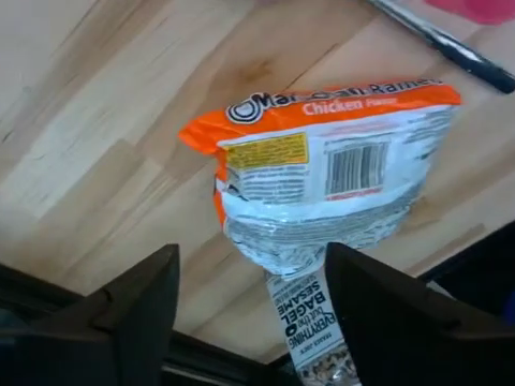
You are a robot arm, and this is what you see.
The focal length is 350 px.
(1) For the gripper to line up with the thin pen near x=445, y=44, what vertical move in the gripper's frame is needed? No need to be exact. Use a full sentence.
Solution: The up/down move of the end effector in its own frame that lines it up with the thin pen near x=445, y=44 is 7 centimetres up.
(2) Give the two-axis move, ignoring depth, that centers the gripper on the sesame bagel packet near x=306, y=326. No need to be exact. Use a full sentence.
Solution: The lateral and vertical move bringing the gripper in line with the sesame bagel packet near x=306, y=326 is 4 centimetres to the right and 9 centimetres down.
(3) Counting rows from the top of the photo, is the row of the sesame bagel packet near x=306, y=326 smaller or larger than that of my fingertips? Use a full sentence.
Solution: The row number is larger for the sesame bagel packet near x=306, y=326.
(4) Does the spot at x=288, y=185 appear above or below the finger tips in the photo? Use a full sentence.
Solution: The spot at x=288, y=185 appears above the finger tips in the photo.
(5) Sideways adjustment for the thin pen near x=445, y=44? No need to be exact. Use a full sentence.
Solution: The side-to-side move that centers the gripper on the thin pen near x=445, y=44 is 10 centimetres to the right.
